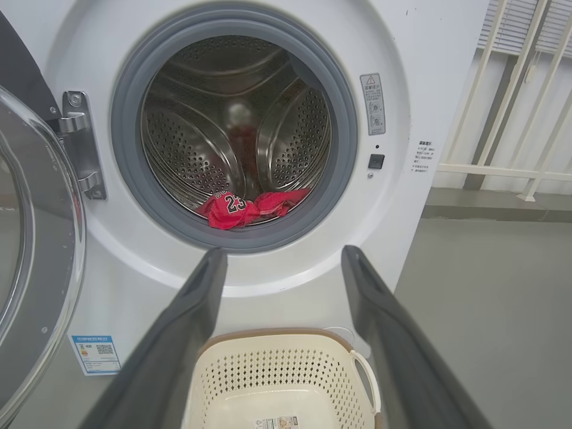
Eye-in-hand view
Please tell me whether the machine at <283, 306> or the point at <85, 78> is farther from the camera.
The machine at <283, 306> is further.

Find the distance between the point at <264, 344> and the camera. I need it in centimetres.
It's 55.9 centimetres away.

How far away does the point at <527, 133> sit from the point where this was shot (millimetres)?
1503 millimetres, roughly.

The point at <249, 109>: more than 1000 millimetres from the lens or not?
no

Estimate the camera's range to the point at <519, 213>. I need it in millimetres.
1533 millimetres or so.

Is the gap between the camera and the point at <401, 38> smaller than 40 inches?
yes

